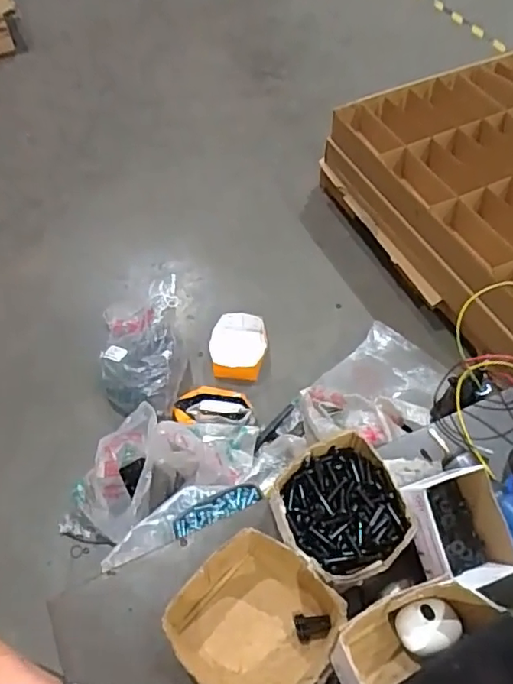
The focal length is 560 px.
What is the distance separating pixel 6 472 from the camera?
1.51m

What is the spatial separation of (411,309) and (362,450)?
44.82 inches

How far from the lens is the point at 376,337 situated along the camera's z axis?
139.1cm

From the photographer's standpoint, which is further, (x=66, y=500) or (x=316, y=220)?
(x=316, y=220)

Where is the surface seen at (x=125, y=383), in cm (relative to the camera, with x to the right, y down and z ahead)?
(-34.2, 10.7, 143.1)

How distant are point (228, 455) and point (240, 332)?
416 millimetres

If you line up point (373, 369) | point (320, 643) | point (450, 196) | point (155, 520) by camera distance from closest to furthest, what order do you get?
point (320, 643)
point (155, 520)
point (373, 369)
point (450, 196)

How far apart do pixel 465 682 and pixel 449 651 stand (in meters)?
0.03

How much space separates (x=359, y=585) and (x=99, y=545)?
2.770ft

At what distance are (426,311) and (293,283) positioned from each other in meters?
0.42

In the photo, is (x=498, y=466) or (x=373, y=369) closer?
(x=498, y=466)

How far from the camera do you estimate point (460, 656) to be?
0.49 meters

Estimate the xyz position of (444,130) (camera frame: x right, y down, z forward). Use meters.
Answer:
(0.570, -0.644, 1.727)

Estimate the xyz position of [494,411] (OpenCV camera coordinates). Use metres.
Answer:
(0.337, 0.099, 0.804)

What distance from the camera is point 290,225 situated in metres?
1.93

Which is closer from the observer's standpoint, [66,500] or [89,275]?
[66,500]

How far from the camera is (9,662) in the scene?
363mm

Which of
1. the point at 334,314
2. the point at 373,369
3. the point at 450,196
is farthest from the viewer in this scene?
the point at 334,314

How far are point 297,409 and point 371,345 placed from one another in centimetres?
25.8

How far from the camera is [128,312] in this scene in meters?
1.61

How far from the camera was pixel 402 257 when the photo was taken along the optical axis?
5.726 ft

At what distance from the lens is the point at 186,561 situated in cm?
66.4

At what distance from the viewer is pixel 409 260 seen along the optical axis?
1705mm
